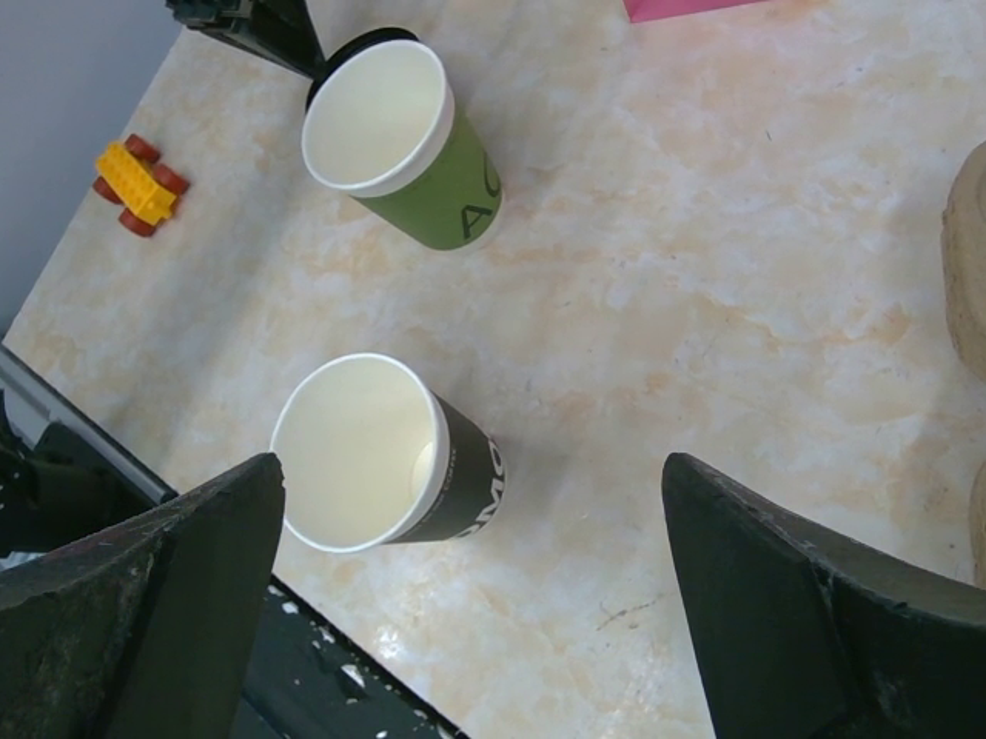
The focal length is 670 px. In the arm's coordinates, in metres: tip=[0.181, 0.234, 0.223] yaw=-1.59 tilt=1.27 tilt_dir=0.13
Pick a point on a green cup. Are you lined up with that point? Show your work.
Green cup: at (387, 137)
Spot straight below the gripper: (660, 558)
Gap right in the image ≈ -0.123 m
Gap up in the image ≈ 0.237 m
Image right, in the arm's axes = (cos(yaw), sin(yaw)) = (cos(-1.59), sin(-1.59)) = (-0.019, -1.000)
Image up, in the arm's axes = (-sin(yaw), cos(yaw)) = (1.000, -0.019)
Move = gap right × image right + gap up × image up = -0.123 × (-0.019, -1.000) + 0.237 × (1.000, -0.019) = (0.239, 0.118) m
Target = tip + move = (0.181, 0.234) + (0.239, 0.118) = (0.420, 0.352) m
Length of the move = √(0.239² + 0.118²) = 0.267 m
Lined up (within 0.02 m)? 0.267 ≥ 0.02, so no
